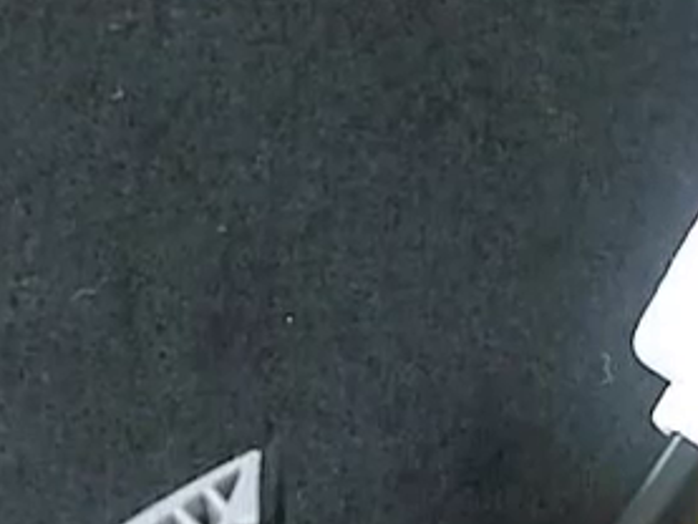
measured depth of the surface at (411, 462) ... 0.166 meters
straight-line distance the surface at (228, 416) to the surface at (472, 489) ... 0.038 meters
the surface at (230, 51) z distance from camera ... 0.191 meters
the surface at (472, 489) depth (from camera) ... 0.164 meters
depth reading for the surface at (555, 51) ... 0.184 meters
